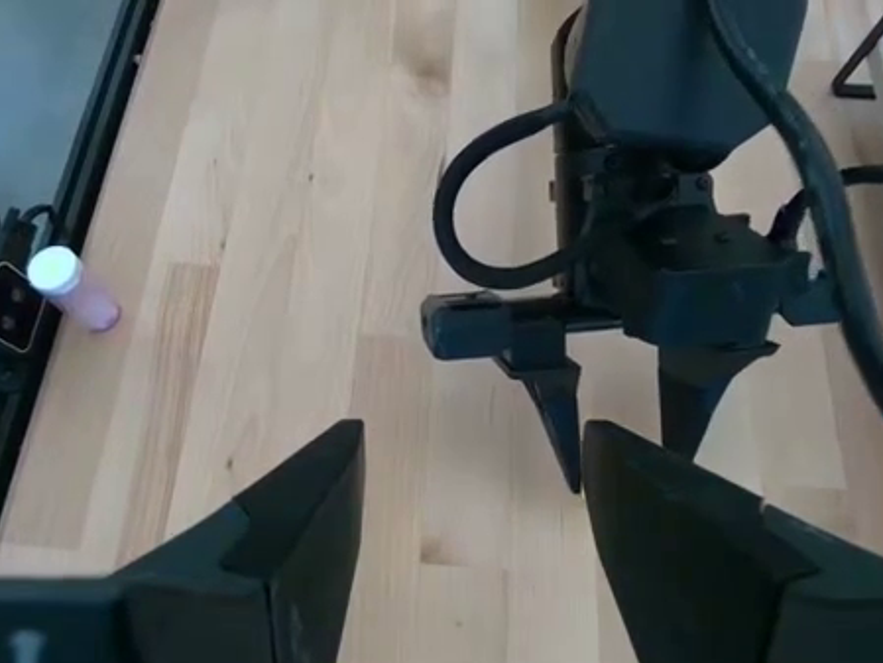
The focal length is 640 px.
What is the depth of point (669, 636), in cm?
7.8
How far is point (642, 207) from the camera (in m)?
0.241
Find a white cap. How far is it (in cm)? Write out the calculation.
Location: (52, 264)
Endpoints: (28, 270), (81, 270)
Span in pixels = 81 - 28 = 53 px
Physical span ≈ 2.8 cm
Depth = focal length × physical span / span in pixels = 640 × 2.8 / 53 = 33.8 cm
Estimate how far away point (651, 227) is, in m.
0.236
